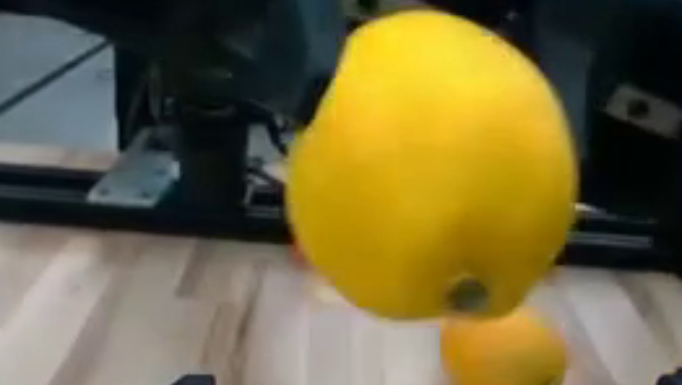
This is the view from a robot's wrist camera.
> For my depth test, please say which of point x=178, y=107 and point x=282, y=87 is the farther object.
[A] point x=178, y=107
[B] point x=282, y=87
A
> Distance of the lemon at pixel x=433, y=159 from camera < 190 millimetres?
[A] No
[B] Yes
B
> What distance is point x=53, y=118 from the camera at?
[A] 6400 millimetres
[B] 3605 millimetres
[C] 11364 millimetres
B
> Compute the depth of point x=193, y=175 in camera coordinates.
[A] 102 millimetres
[B] 186 millimetres
[C] 340 millimetres
[D] 622 millimetres
D
> Is point x=92, y=76 farther from the camera than point x=633, y=35, or is it the other way around?
[A] point x=92, y=76
[B] point x=633, y=35
A
> how far away is point x=61, y=74 from the camera in this shot
[A] 3994 millimetres
[B] 5708 millimetres
A
> Point x=193, y=175 from the lemon at pixel x=433, y=159, distance?
[A] 2117 millimetres
[B] 511 millimetres
[C] 1040 millimetres
B
